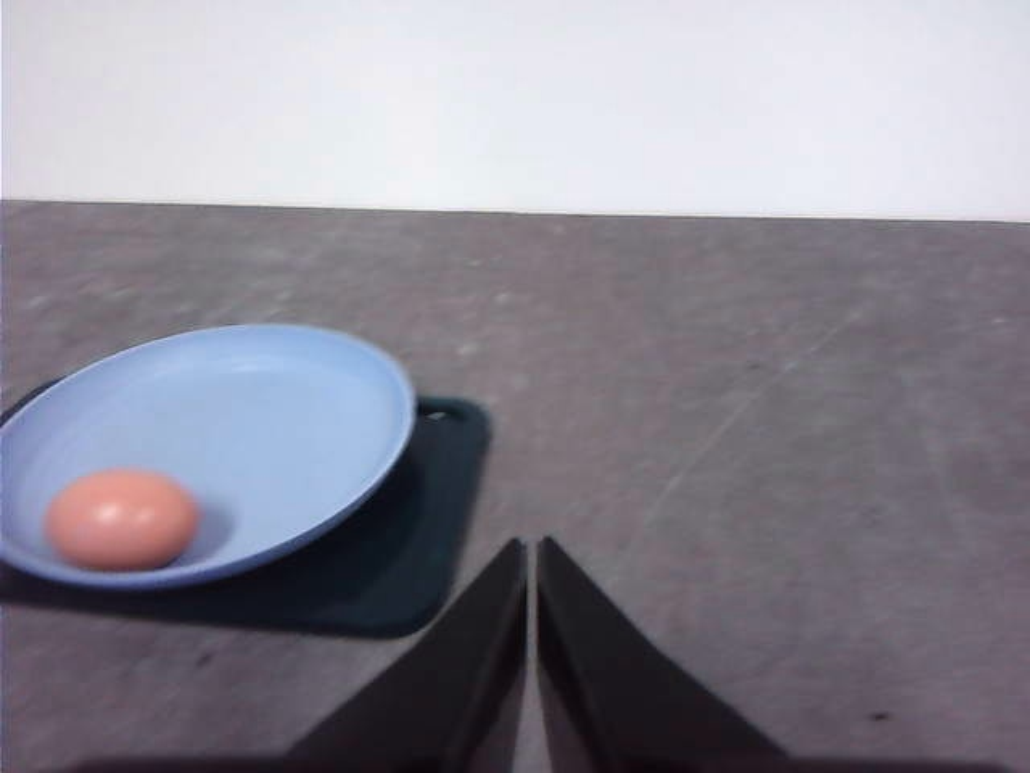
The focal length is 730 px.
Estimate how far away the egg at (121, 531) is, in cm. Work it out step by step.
True size ≈ 4.2 cm
Edges: (121, 469), (121, 572)
Size in pixels = 572 - 469 = 103 px
Depth = focal length * true size / size in pixels = 730 * 4.2 / 103 = 29.8 cm
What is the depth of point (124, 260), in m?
0.61
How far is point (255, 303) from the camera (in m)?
0.55
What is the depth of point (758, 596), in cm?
31.1
